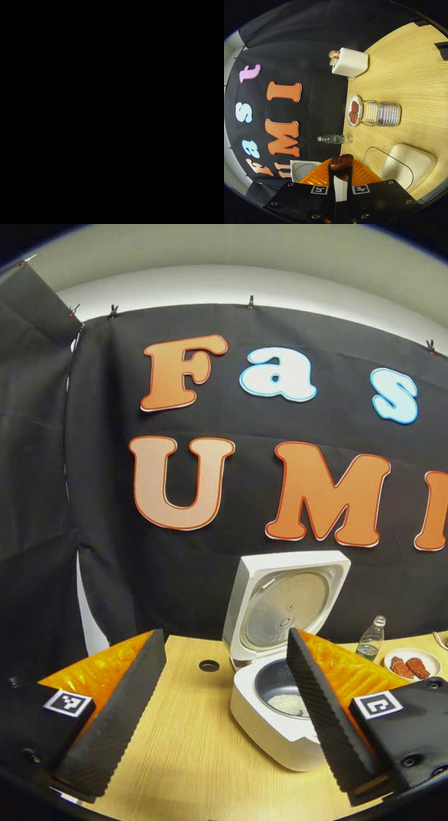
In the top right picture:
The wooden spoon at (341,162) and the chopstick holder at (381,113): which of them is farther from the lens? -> I think the chopstick holder.
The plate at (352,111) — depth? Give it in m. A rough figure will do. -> That's 0.61 m.
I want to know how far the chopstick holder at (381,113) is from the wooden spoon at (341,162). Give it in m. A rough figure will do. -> That's roughly 0.19 m.
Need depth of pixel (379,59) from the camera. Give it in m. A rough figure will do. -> Estimated at 0.34 m.
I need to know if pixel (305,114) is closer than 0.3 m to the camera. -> No
